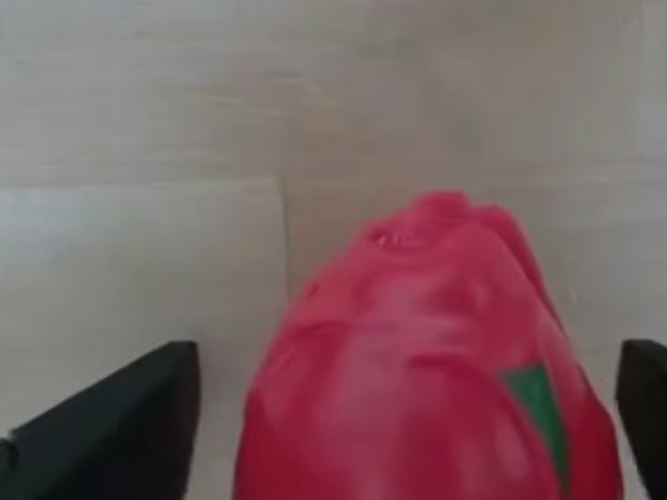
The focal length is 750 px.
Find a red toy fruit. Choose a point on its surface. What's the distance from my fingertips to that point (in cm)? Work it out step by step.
Where the fingertips would meet: pixel (416, 381), depth: about 11.0 cm
Red toy fruit: pixel (429, 487), depth: about 7.5 cm
Forward = object depth - fingertip depth = 7.5 - 11.0 = -3.5 cm
Right of the fingertips: about -0.2 cm
Down from the fingertips: about 0.5 cm
Total distance = sqrt(forward^2 + right^2 + down^2) = sqrt((-3.5)^2 + (-0.2)^2 + 0.5^2) = 3.5 cm
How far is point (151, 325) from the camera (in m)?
0.111
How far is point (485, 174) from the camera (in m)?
0.114
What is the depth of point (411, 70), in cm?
11.0
